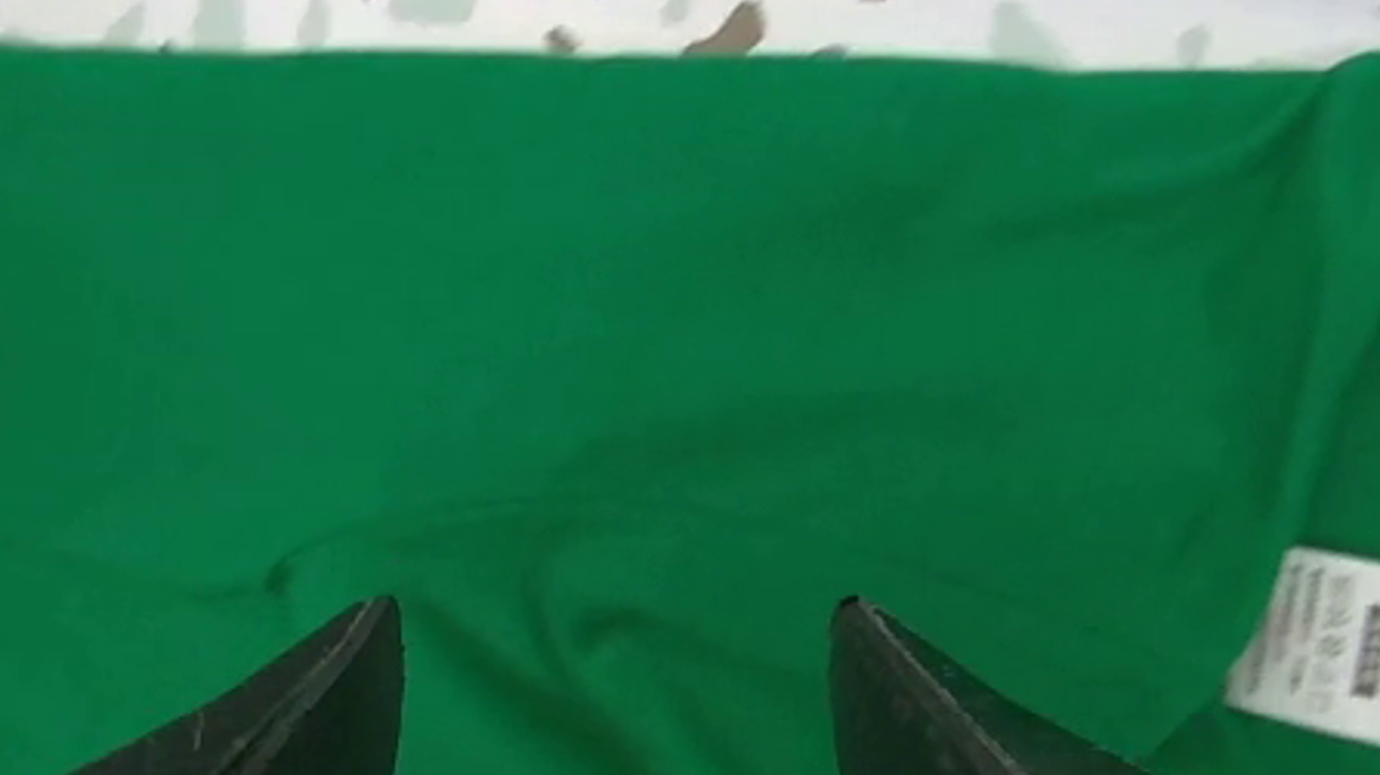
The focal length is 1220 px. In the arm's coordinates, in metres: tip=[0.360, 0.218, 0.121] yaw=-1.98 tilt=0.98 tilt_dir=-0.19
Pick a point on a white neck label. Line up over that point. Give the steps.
White neck label: at (1353, 643)
Going straight down, the gripper lands at: (768, 607)
Gap right in the image ≈ 0.106 m
Gap up in the image ≈ -0.005 m
Image right, in the arm's axes = (cos(yaw), sin(yaw)) = (cos(-1.98), sin(-1.98)) = (-0.398, -0.917)
Image up, in the arm's axes = (-sin(yaw), cos(yaw)) = (0.917, -0.398)
Move = gap right × image right + gap up × image up = 0.106 × (-0.398, -0.917) + (-0.005) × (0.917, -0.398) = (-0.047, -0.095) m
Goal = tip + move = (0.360, 0.218) + (-0.047, -0.095) = (0.313, 0.123) m
Distance to move = √((-0.047)² + (-0.095)²) = 0.106 m
Already lined up (within 0.02 m)? 0.106 ≥ 0.02, so no
